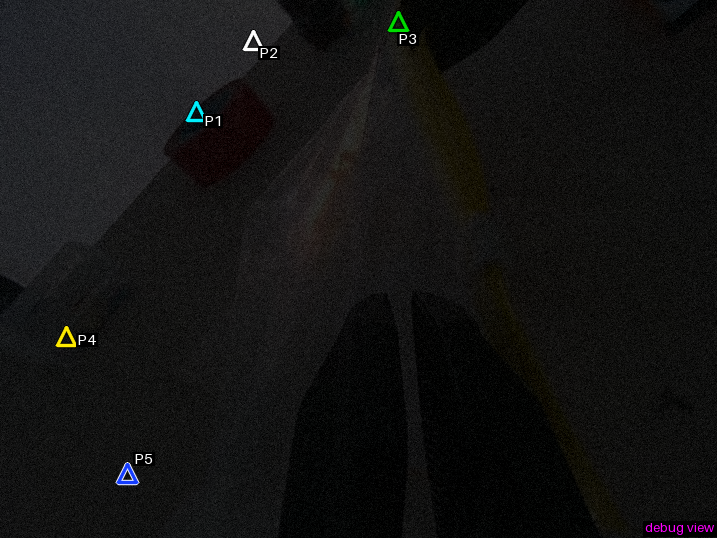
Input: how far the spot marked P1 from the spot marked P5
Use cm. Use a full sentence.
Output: Taking depth into account, the spot marked P1 and the spot marked P5 are 43.4 cm apart.
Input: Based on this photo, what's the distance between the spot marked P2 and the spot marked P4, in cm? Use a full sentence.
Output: The 3D distance between the spot marked P2 and the spot marked P4 comes to 62.2 cm.
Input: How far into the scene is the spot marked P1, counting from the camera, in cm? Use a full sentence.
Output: The spot marked P1 is at a depth of 54.8 cm.
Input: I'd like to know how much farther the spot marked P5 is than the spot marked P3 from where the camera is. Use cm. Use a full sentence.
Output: From the camera, the spot marked P5 is more distant than the spot marked P3 by 12.4 cm.
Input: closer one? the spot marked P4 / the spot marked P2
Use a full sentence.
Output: Out of the spot marked P4 and the spot marked P2, closest to the camera is the spot marked P4.
